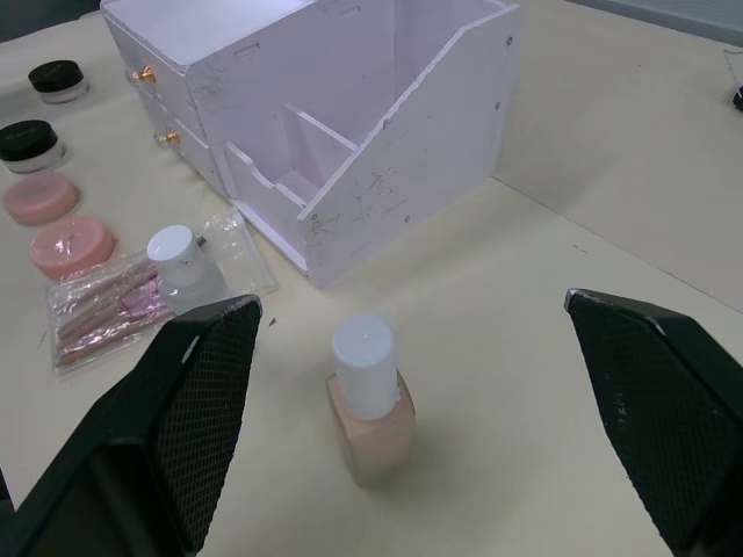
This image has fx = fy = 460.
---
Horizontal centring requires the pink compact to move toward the right.
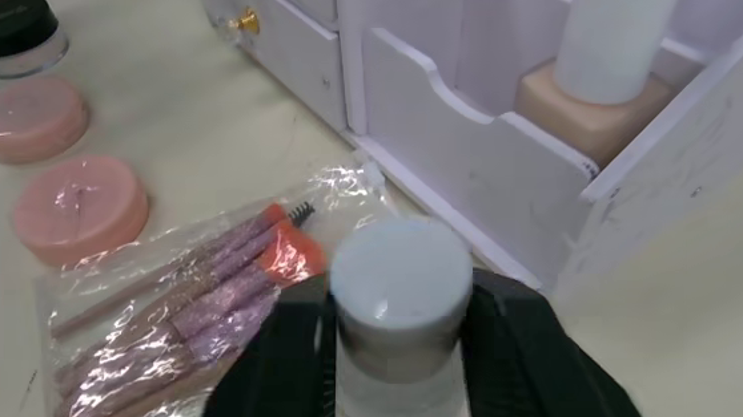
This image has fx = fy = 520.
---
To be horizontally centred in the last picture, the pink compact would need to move right.
